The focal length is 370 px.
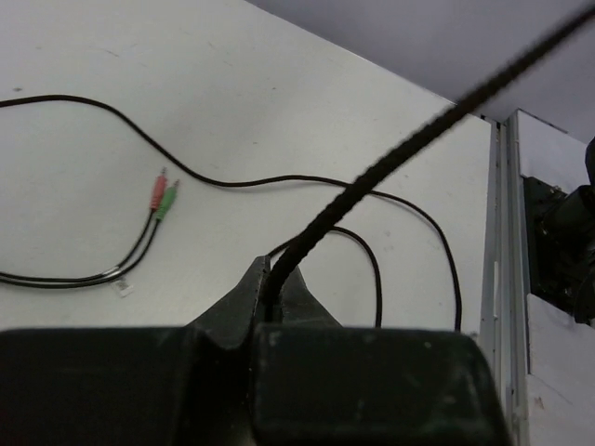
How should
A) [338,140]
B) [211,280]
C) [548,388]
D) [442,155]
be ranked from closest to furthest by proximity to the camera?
1. [211,280]
2. [548,388]
3. [338,140]
4. [442,155]

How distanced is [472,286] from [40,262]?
36.7cm

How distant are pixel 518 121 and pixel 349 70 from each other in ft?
0.977

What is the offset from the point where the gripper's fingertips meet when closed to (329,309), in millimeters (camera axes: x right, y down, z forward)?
(37, 50, 145)

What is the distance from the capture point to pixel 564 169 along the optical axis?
1.788 ft

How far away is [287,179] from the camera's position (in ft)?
1.206

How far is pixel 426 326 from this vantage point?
31.1 cm

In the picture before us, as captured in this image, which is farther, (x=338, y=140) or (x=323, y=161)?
(x=338, y=140)

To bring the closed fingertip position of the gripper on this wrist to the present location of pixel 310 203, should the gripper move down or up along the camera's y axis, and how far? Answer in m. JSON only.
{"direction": "up", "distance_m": 0.039}

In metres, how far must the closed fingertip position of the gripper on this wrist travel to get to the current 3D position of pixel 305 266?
0.164

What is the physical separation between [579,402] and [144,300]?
36.4 centimetres

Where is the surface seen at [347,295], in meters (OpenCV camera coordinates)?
(0.048, 0.058, 0.306)

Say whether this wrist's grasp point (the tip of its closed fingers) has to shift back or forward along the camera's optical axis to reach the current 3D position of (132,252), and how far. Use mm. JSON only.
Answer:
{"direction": "forward", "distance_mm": 125}

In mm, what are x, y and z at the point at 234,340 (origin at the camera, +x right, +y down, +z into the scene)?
(-11, 22, 70)

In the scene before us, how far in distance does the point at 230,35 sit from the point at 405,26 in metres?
0.289

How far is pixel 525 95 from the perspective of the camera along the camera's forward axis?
0.597 m

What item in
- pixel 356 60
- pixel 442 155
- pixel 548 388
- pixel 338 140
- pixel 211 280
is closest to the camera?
pixel 211 280

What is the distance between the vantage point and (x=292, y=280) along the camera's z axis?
11.5 cm

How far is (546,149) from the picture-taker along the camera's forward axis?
0.567 m

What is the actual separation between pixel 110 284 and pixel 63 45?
30.4cm

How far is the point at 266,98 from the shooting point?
443mm

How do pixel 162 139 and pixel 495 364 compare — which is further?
pixel 162 139

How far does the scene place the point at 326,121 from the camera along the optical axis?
448 mm

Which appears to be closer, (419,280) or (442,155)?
(419,280)

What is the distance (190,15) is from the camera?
0.511m

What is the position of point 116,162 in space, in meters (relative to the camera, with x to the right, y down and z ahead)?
(-0.154, -0.057, 0.322)

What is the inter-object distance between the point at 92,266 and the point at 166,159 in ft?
0.408
